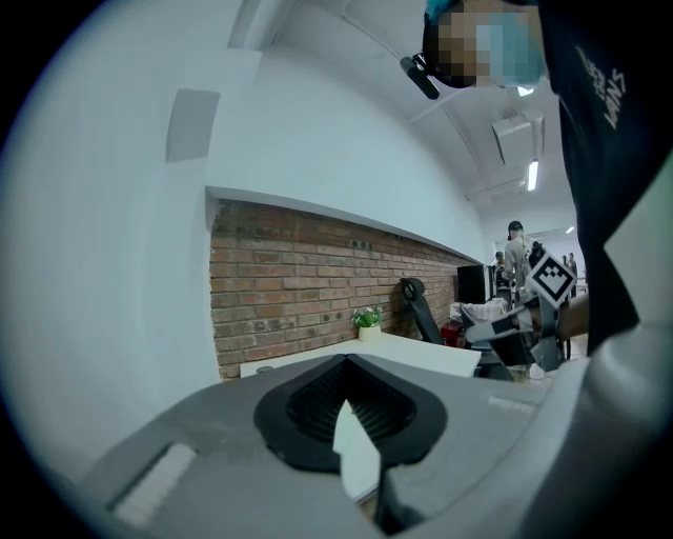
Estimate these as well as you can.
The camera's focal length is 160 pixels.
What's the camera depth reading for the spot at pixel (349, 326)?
About 86.1 centimetres.

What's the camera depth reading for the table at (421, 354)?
About 60.8 centimetres.

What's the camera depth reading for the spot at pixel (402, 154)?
About 111.6 centimetres.

